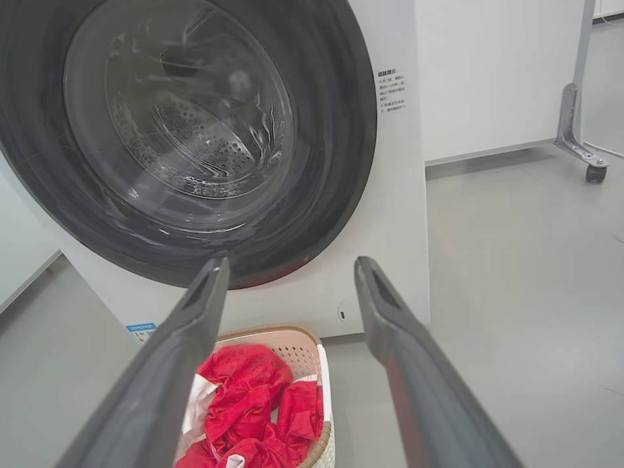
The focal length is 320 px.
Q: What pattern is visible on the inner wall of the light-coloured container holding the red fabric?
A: Small perforated holes
Q: Pixel 39,302 or pixel 607,355, farther from camera? Tell me briefly.
A: Probably pixel 39,302.
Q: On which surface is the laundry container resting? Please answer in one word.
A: Floor
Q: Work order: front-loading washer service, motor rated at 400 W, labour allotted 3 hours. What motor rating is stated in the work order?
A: The work order states a motor rating of 400 W.
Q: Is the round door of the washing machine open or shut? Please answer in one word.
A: Shut
